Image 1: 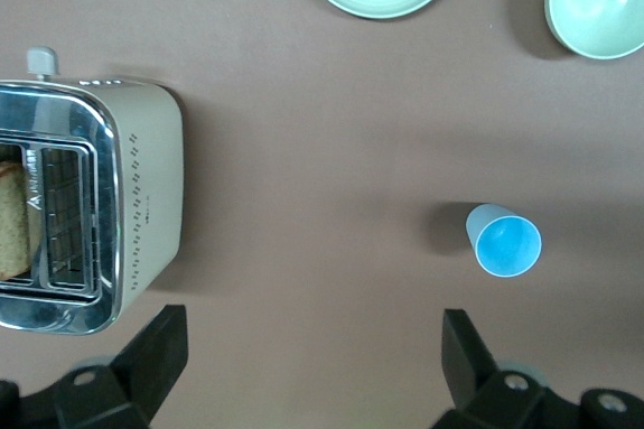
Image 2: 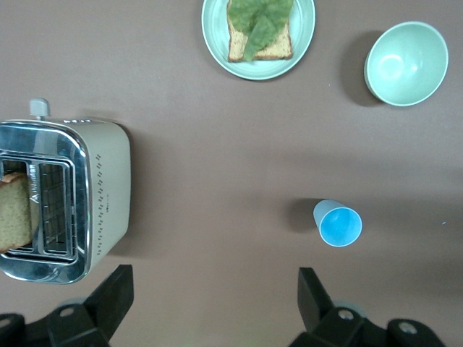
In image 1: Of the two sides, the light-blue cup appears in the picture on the right.
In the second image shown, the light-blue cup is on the right.
